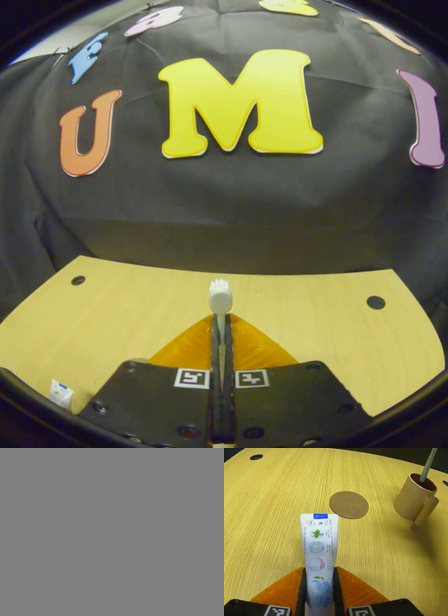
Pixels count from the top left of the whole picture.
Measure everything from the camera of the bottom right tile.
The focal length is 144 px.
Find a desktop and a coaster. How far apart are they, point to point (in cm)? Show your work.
Desktop: pixel (238, 527), depth ~ 25.0 cm
Coaster: pixel (348, 505), depth ~ 31.0 cm
Offset across the image ~ 22.7 cm
Depth offset = 31.0 - 25.0 = 6.0 cm
Total distance = sqrt(offset across the image**2 + depth offset**2) = sqrt(22.7**2 + 6.0**2) = 23.5 cm
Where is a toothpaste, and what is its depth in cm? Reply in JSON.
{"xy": [319, 549], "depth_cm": 13.4}
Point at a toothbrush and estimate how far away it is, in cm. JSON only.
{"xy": [429, 463], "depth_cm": 21.2}
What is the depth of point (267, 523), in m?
0.263
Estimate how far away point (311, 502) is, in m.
0.309
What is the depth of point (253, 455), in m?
0.469
